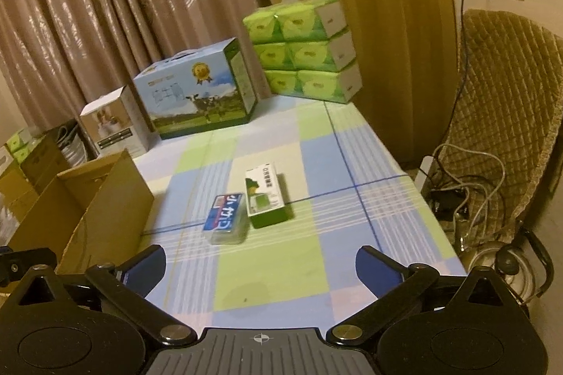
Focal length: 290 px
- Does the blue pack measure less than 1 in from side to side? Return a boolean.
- false
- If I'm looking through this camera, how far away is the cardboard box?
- 17.1 in
